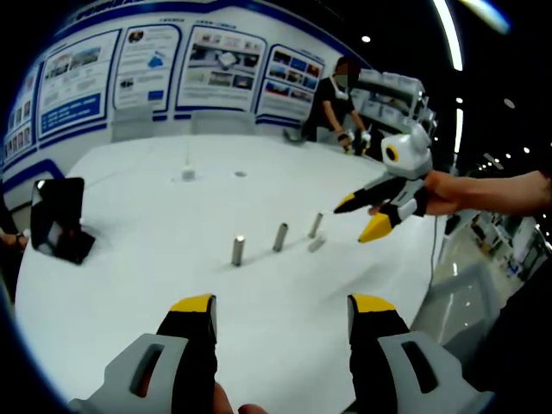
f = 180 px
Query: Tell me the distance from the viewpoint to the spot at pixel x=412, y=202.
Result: Approx. 18.4 cm
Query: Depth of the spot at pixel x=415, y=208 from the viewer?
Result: Approx. 18.7 cm
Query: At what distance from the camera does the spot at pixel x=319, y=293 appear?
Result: Approx. 26.4 cm
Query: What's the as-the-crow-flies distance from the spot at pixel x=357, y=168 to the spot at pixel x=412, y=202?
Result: Approx. 94.4 cm
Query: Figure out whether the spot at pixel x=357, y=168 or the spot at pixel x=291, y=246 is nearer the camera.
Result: The spot at pixel x=291, y=246
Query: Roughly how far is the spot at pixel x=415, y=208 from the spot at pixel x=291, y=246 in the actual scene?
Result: Approx. 22.8 cm
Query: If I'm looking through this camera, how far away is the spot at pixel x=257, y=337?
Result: Approx. 18.7 cm
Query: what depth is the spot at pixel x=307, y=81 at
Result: Approx. 214.0 cm
